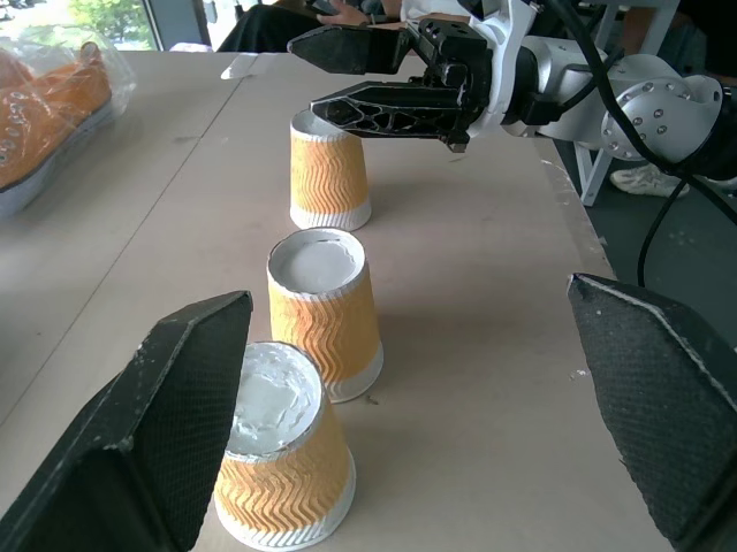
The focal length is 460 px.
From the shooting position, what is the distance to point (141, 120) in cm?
52.9

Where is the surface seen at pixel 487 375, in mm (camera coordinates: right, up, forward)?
(74, -61, 286)

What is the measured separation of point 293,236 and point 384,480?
0.139 meters

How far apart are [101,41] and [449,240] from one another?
44.0cm

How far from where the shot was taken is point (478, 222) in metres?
0.393

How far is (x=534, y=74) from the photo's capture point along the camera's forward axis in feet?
0.848

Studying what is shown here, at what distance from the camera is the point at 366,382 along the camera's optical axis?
27.6cm

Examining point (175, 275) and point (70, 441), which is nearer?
point (70, 441)

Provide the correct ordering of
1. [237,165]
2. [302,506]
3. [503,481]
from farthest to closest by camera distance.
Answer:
[237,165] > [503,481] > [302,506]

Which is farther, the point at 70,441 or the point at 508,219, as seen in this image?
the point at 508,219

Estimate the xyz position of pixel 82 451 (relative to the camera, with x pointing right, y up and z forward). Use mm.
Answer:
(-35, -21, 55)

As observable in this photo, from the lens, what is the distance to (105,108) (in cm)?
50.0

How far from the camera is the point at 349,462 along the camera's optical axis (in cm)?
23.5

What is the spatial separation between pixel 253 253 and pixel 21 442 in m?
0.191

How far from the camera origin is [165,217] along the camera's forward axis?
40.0cm

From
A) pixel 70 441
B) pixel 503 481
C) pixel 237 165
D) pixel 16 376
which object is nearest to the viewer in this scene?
pixel 70 441

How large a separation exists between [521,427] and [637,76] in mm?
220

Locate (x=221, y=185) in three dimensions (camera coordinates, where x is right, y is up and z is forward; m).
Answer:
(-0.141, 0.089, 0.434)

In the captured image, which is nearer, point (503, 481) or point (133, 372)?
point (133, 372)

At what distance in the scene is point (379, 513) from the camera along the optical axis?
228mm

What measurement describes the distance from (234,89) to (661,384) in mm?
624

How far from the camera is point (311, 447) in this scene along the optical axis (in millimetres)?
180

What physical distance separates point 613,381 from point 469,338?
0.733 ft
